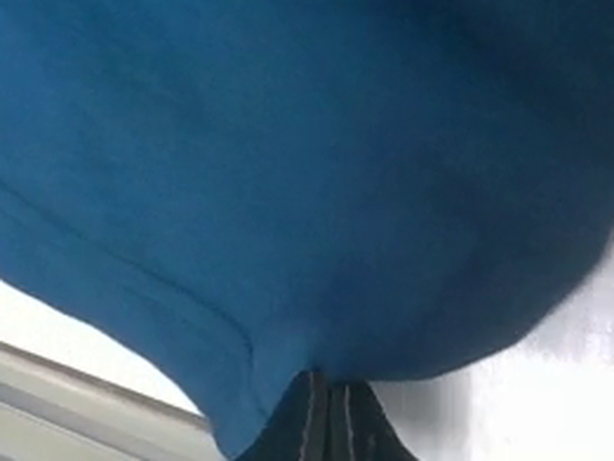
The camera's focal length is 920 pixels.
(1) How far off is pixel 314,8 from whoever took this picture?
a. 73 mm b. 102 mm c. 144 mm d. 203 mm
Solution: c
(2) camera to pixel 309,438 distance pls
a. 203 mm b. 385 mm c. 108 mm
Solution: c
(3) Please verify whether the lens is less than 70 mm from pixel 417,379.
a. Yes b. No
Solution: b
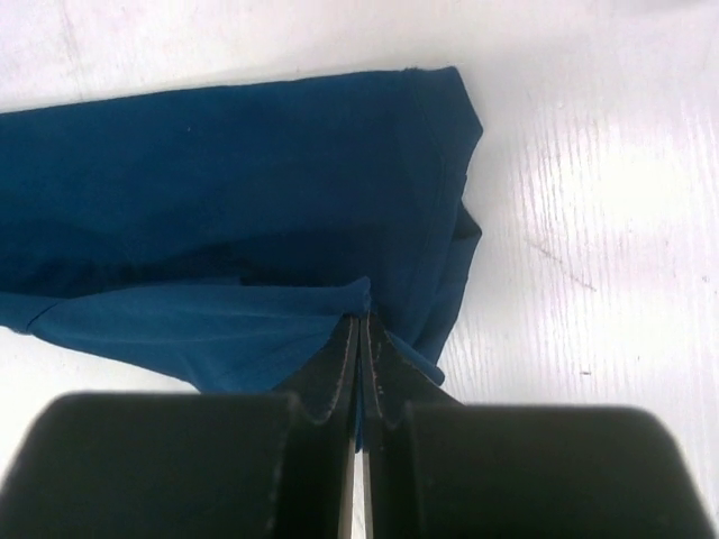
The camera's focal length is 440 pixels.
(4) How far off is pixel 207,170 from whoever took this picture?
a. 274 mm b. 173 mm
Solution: a
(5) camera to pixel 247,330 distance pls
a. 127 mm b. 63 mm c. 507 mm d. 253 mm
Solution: d
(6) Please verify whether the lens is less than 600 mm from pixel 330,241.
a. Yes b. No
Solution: a
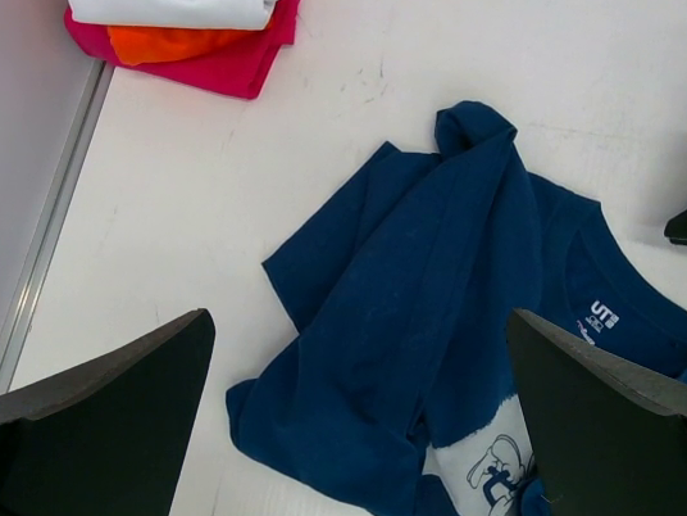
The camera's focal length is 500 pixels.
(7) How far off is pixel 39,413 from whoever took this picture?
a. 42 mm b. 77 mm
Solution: b
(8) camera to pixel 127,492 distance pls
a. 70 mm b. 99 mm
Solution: b
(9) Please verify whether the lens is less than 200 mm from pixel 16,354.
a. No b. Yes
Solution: a
